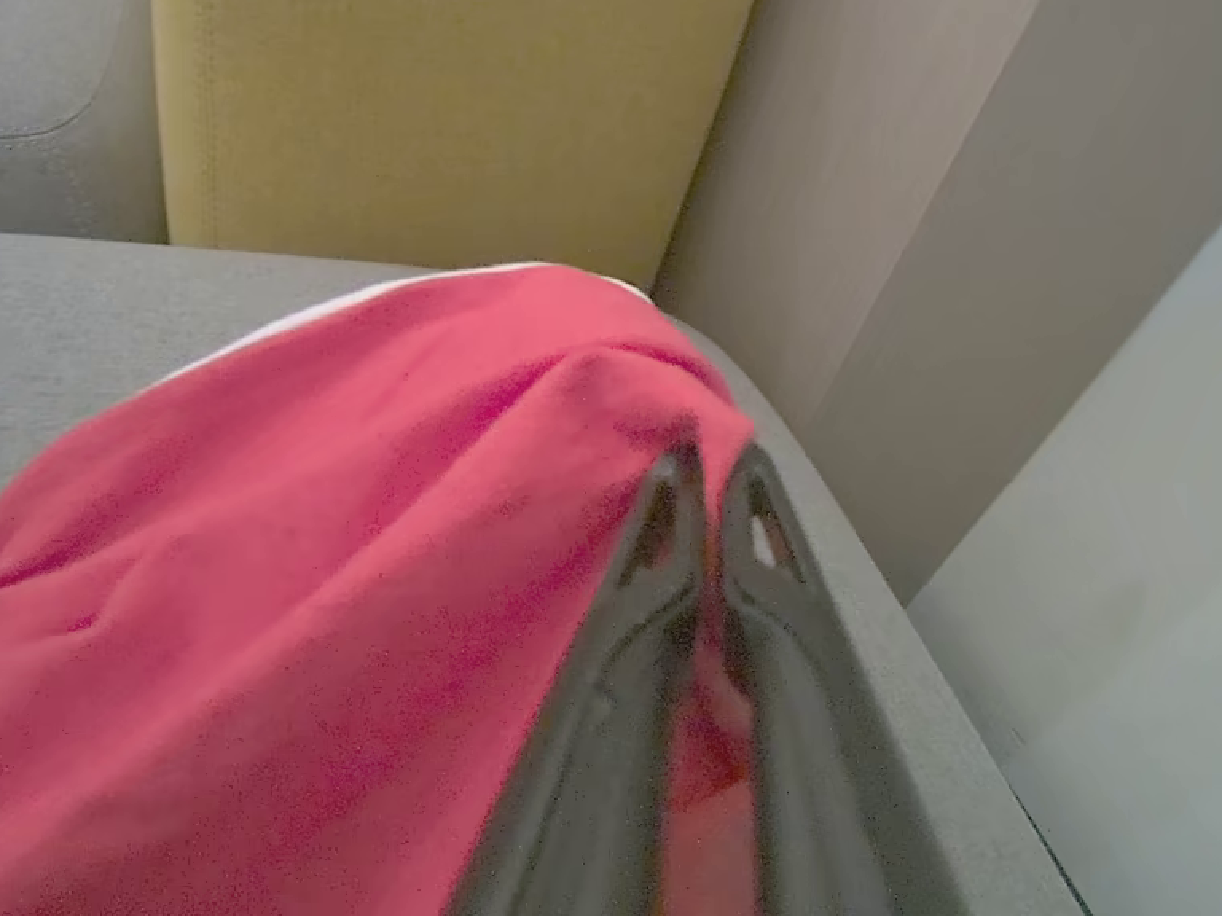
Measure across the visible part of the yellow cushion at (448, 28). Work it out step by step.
Physical size ≈ 30.2 cm
Edges: (153, 28), (746, 28)
Size in pixels = 746 − 153 = 593 px
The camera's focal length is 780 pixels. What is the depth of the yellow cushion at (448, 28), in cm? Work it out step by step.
Distance from the camera = focal length × physical size ÷ size in pixels = 780 × 30.2 ÷ 593 = 39.7 cm
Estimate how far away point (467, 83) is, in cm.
40.0
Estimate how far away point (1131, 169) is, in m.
0.388
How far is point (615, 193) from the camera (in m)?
0.481
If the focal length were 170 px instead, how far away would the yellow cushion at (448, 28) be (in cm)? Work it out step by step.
Distance from the camera = focal length × physical size ÷ size in pixels = 170 × 30.2 ÷ 593 = 8.7 cm
